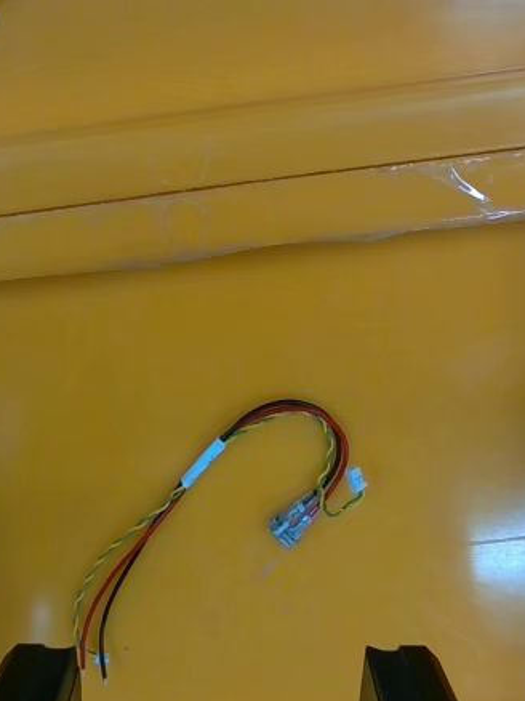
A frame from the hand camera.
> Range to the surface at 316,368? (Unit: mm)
232
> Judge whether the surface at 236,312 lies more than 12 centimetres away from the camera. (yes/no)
yes
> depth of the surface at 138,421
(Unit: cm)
23.4
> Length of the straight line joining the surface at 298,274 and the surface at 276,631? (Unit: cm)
15.3
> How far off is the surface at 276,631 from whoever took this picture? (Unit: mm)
268
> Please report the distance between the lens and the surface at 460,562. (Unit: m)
0.261
